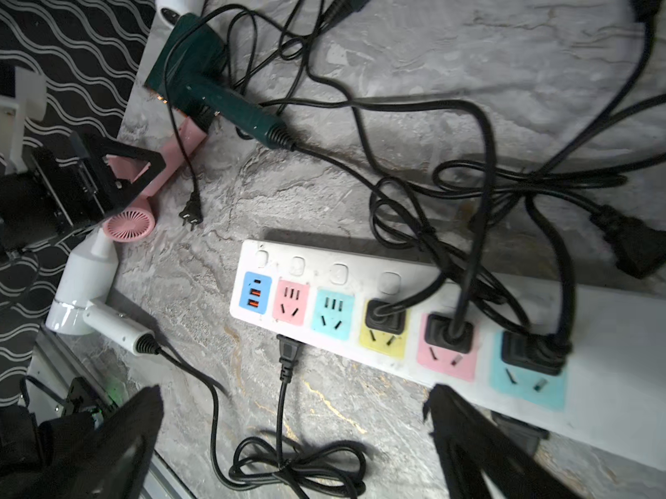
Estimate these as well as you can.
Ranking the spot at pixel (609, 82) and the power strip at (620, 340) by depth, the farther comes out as the spot at pixel (609, 82).
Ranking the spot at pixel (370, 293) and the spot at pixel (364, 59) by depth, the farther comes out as the spot at pixel (364, 59).
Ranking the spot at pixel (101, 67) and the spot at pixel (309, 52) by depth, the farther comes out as the spot at pixel (101, 67).
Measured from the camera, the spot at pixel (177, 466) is 30.4 centimeters away.
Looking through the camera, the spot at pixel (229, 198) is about 34.4 centimeters away.
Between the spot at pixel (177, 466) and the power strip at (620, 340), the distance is 40.3 centimeters.
